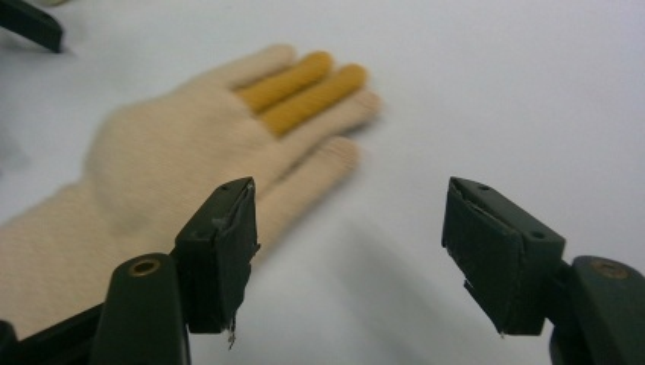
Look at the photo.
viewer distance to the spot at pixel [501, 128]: 7.0in
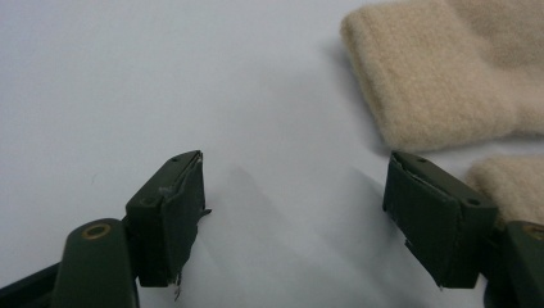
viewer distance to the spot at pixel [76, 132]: 4.9in
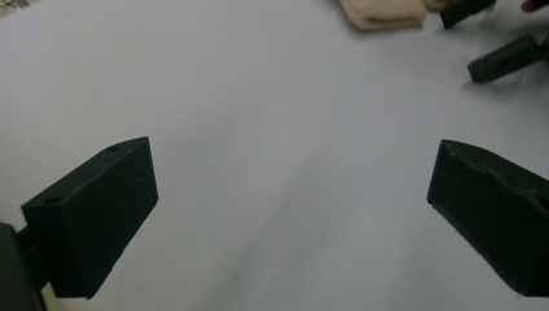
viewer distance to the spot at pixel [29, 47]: 10.4in
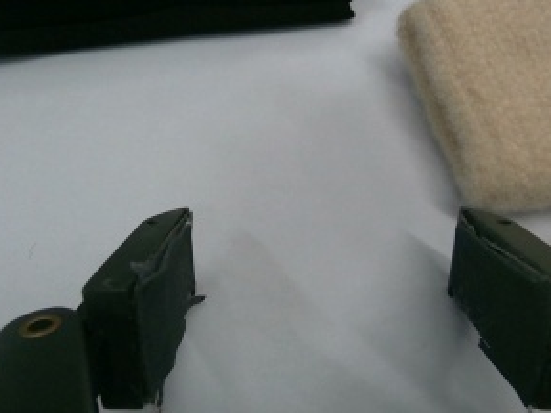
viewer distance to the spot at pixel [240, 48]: 6.1in
